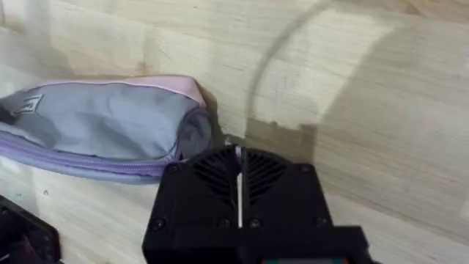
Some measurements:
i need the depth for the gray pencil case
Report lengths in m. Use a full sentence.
The distance from the camera to the gray pencil case is 0.202 m.
